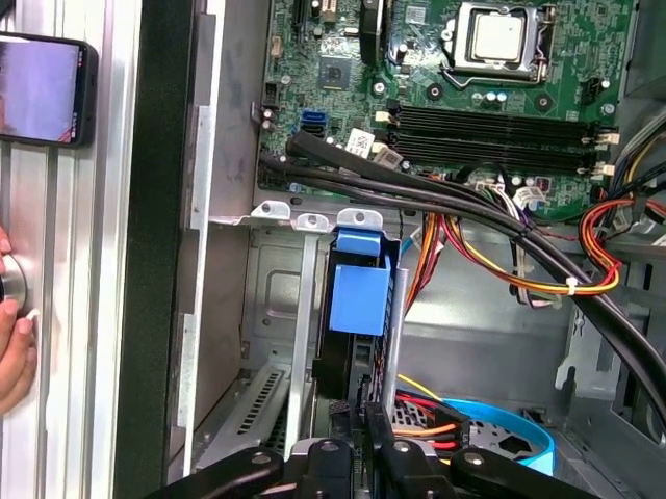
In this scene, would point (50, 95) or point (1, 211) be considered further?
point (1, 211)

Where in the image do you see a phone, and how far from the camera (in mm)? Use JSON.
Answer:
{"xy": [42, 88], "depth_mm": 311}

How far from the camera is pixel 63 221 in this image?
0.33 m

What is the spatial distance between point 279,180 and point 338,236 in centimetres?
15.6

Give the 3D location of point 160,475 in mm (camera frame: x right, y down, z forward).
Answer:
(-65, 84, 154)

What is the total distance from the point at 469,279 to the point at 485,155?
0.09 metres

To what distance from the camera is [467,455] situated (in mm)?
103

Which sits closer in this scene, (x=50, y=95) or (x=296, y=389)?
(x=296, y=389)

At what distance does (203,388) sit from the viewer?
228 millimetres

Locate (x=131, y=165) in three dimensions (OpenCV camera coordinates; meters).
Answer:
(-0.072, -0.032, 0.146)

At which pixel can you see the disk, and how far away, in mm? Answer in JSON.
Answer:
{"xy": [359, 286], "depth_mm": 161}

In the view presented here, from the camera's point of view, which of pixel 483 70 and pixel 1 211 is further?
pixel 1 211

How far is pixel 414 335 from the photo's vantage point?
321 millimetres

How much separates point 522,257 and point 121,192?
300 mm

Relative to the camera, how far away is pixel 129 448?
153 mm

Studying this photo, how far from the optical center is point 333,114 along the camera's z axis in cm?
29.5

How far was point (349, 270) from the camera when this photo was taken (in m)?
0.16

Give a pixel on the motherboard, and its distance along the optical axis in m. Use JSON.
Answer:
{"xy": [436, 62], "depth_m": 0.289}

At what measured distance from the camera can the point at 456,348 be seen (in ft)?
1.05

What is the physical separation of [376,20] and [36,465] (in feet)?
1.42
